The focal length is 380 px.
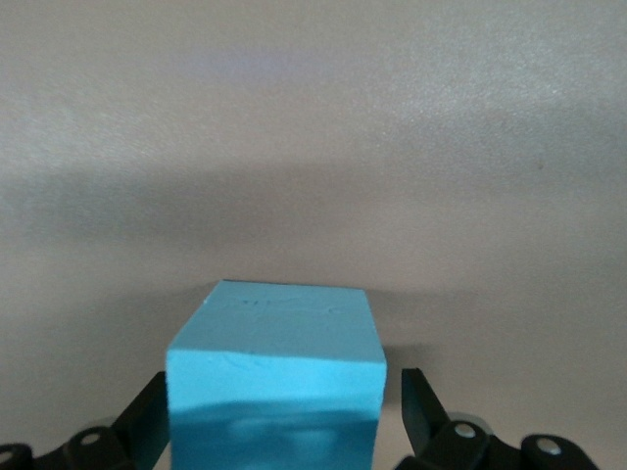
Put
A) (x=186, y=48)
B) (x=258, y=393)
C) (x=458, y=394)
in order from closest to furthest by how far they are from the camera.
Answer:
1. (x=258, y=393)
2. (x=186, y=48)
3. (x=458, y=394)

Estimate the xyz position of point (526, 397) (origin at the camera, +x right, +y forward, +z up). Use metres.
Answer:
(0.095, 0.169, -0.072)

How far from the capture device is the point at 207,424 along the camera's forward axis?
0.107m

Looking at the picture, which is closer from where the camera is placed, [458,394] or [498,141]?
[498,141]

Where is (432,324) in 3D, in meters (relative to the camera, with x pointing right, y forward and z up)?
(0.050, 0.162, -0.038)

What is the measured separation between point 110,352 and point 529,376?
18.6 centimetres

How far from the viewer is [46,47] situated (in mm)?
138

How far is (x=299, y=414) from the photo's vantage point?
108 mm

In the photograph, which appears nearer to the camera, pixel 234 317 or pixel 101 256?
pixel 234 317

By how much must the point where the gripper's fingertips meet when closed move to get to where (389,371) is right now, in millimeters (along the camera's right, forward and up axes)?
(43, 3, 0)

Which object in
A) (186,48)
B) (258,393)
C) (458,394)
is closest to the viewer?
(258,393)

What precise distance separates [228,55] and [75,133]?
67mm

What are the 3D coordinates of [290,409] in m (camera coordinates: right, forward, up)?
(-0.007, 0.107, -0.049)

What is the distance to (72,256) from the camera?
15.6 centimetres

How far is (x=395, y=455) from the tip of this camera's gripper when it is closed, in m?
0.066

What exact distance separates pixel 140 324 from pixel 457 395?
5.64 inches

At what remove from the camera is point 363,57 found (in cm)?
13.8

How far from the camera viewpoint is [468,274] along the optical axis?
156mm

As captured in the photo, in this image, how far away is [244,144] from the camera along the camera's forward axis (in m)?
0.145

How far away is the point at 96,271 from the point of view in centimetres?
15.8

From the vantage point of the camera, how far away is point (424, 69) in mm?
138

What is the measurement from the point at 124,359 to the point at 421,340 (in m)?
0.131

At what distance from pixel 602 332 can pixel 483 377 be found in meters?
0.054

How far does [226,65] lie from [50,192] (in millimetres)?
87

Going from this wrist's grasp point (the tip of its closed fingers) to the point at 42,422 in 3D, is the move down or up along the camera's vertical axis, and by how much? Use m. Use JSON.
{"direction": "down", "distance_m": 0.027}

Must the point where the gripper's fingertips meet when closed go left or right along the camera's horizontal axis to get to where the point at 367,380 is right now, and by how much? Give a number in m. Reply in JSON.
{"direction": "right", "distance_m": 0.025}
